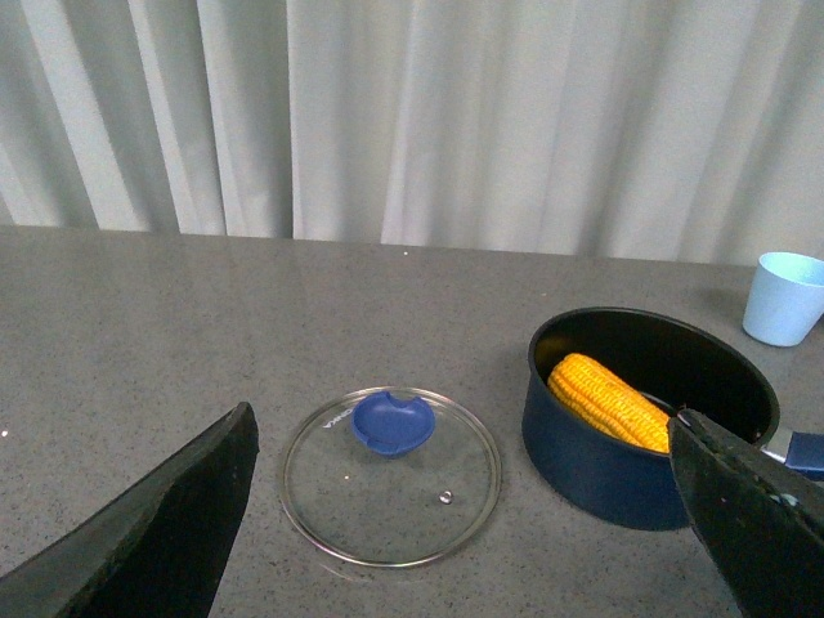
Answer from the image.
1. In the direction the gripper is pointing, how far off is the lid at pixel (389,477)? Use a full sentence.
Projected onto the approach axis, the distance from the fingertips to the lid at pixel (389,477) comes to 199 mm.
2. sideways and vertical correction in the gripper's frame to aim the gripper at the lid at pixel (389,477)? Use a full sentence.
To center the lid at pixel (389,477) on the tool axis, the gripper moves 25 mm left and 231 mm down.
